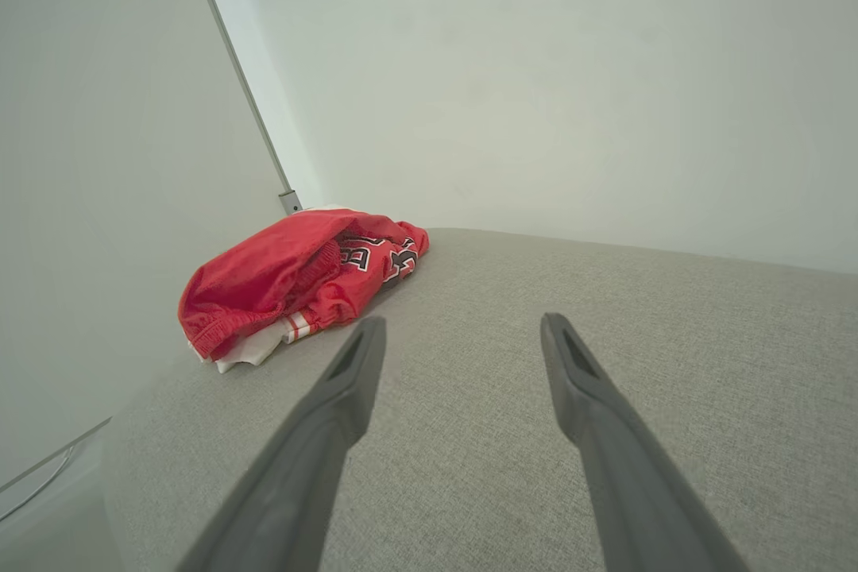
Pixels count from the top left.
Next: overall length of the red garment at 312,267. Give it in inches.
10.7 inches
I need the width of the red garment at 312,267. Give it in inches.
4.4 inches
